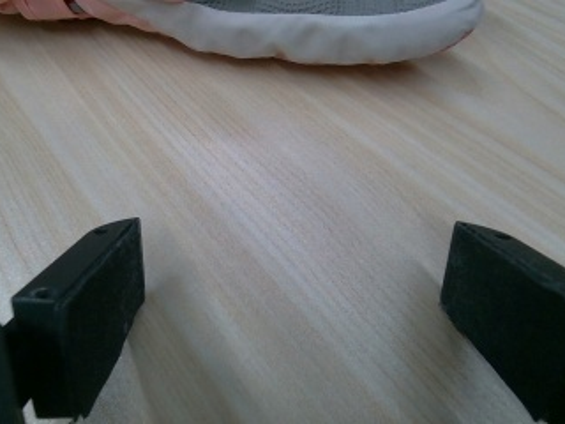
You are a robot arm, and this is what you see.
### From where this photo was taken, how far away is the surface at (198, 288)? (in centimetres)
~10.4 cm

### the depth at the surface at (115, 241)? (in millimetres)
~73 mm

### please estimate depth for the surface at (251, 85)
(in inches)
~5.6 in

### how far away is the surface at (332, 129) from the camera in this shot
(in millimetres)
~134 mm

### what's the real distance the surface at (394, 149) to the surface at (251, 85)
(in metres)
~0.056 m

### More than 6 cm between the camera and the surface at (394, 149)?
yes

